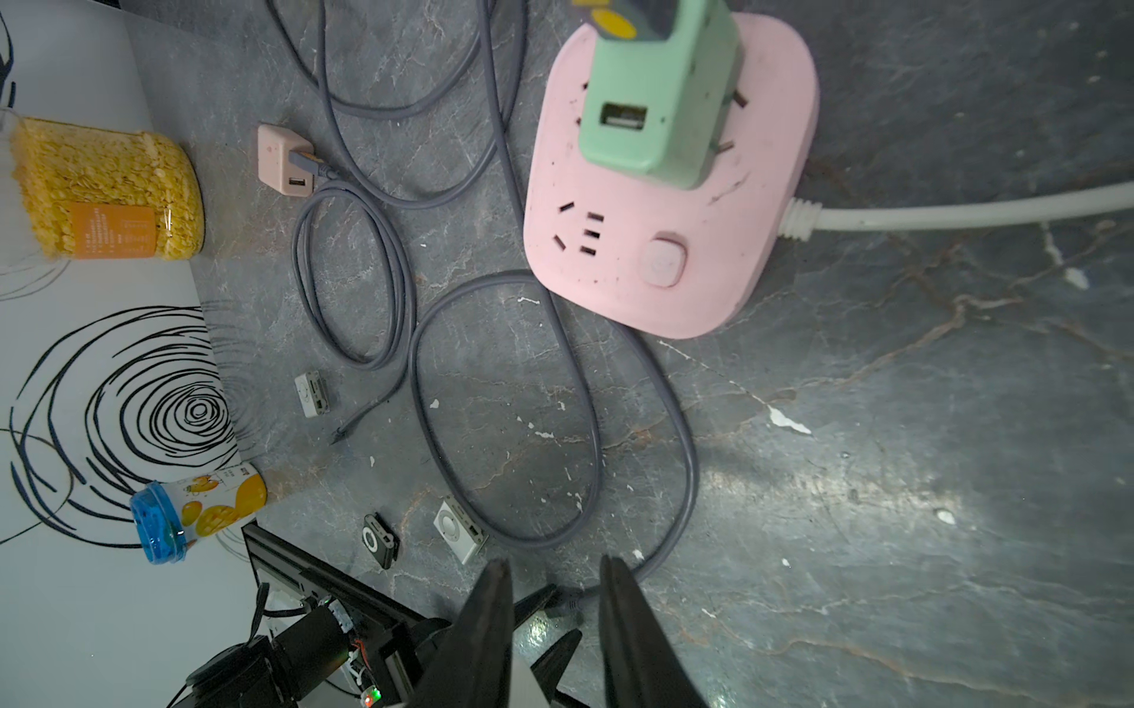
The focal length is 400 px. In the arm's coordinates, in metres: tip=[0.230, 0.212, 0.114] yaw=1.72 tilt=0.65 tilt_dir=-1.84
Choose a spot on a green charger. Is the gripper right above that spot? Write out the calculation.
Green charger: pixel (657, 104)
Spot straight below the gripper: (692, 429)
Gap right in the picture ≈ 0.007 m (measured in the arm's xy plane; from this camera angle, the point appears left of the landing spot)
Gap up in the picture ≈ 0.104 m
Picture right, in the arm's axes = (cos(yaw), sin(yaw)) = (cos(1.72), sin(1.72)) = (-0.149, 0.989)
Picture up, in the arm's axes = (-sin(yaw), cos(yaw)) = (-0.989, -0.149)
Move = gap right * picture right + gap up * picture up = 0.007 * (-0.149, 0.989) + 0.104 * (-0.989, -0.149) = (-0.104, -0.009) m
New position = tip + move = (0.230, 0.212) + (-0.104, -0.009) = (0.126, 0.203) m
Distance to move = sqrt((-0.104)^2 + (-0.009)^2) = 0.104 m
Lined up (within 0.02 m)? 0.104 >= 0.02, so no
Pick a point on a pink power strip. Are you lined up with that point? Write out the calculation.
Pink power strip: pixel (668, 246)
Spot straight below the gripper: (692, 429)
Gap right in the picture ≈ -0.003 m
Gap up in the picture ≈ 0.075 m
Picture right, in the arm's axes = (cos(yaw), sin(yaw)) = (cos(1.72), sin(1.72)) = (-0.149, 0.989)
Picture up, in the arm's axes = (-sin(yaw), cos(yaw)) = (-0.989, -0.149)
Move = gap right * picture right + gap up * picture up = -0.003 * (-0.149, 0.989) + 0.075 * (-0.989, -0.149) = (-0.074, -0.014) m
New position = tip + move = (0.230, 0.212) + (-0.074, -0.014) = (0.156, 0.198) m
Distance to move = sqrt((-0.074)^2 + (-0.014)^2) = 0.075 m
Lined up (within 0.02 m)? 0.075 >= 0.02, so no
